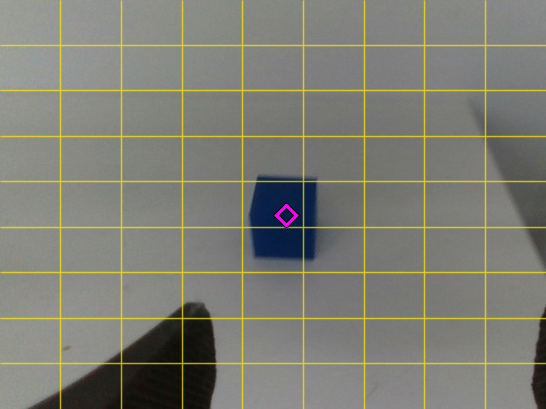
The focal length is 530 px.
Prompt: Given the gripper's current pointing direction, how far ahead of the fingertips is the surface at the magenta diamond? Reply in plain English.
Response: 0.283 m or so.

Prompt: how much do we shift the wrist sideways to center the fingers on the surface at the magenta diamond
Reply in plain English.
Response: Something like 0.057 m to the left.

